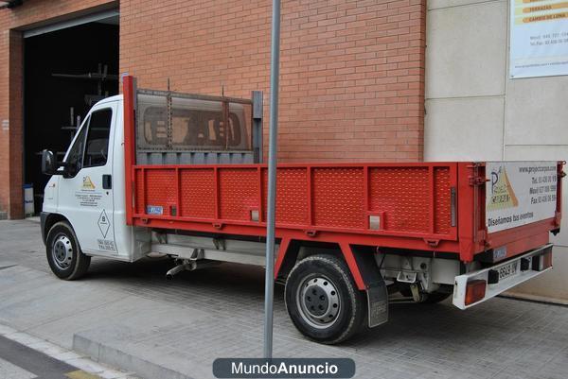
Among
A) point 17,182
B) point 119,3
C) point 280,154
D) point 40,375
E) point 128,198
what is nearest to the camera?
point 40,375

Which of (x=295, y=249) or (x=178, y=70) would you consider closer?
(x=295, y=249)

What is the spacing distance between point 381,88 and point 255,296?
321 cm

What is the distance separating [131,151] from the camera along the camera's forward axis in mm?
7316

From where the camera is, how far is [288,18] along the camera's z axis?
9320 millimetres

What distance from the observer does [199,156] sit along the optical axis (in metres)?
8.02

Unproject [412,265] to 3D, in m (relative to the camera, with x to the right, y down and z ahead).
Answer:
(1.11, 0.66, 5.38)

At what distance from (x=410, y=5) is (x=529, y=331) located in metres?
4.28

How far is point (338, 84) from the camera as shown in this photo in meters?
8.75

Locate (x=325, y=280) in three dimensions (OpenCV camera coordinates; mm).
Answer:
(366, 808, 5520)

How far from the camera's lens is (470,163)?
181 inches

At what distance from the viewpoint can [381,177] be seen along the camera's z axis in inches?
202

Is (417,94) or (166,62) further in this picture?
(166,62)

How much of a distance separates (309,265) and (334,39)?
14.0 feet

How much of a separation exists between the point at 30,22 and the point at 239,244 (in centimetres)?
1099

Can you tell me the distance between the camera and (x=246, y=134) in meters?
8.83

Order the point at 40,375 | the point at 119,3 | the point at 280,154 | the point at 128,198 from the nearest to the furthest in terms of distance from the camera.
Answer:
1. the point at 40,375
2. the point at 128,198
3. the point at 280,154
4. the point at 119,3

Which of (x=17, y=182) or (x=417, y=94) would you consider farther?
(x=17, y=182)

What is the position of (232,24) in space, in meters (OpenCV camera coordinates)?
(-0.84, -2.70, 10.12)

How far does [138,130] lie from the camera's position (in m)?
7.39

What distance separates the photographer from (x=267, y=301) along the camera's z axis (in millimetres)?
3988

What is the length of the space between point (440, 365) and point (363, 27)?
16.2ft

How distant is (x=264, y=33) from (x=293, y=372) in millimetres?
6947
